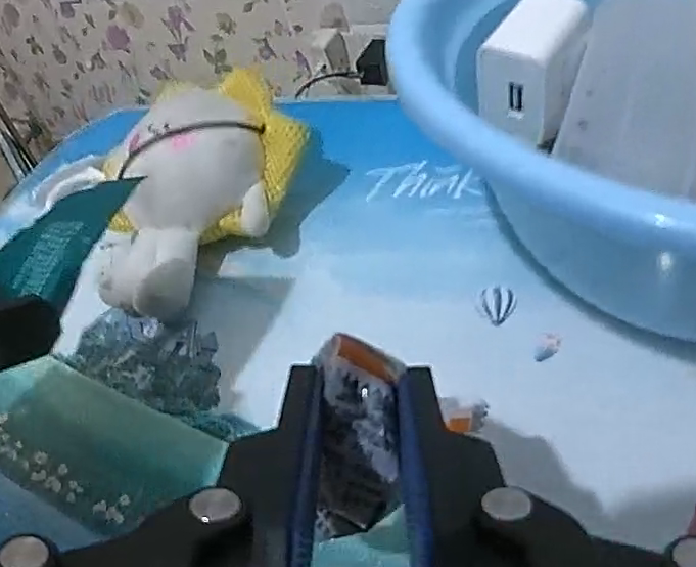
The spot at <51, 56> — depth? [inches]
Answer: Looks like 49.4 in.
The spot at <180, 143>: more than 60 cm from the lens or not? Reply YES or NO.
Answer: NO
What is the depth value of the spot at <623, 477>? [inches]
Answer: 7.0 in from the camera.
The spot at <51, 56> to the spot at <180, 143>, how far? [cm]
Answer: approx 123.3 cm
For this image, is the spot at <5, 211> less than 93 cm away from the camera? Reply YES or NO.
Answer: YES
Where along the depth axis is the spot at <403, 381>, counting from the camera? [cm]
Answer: 11.8 cm from the camera.
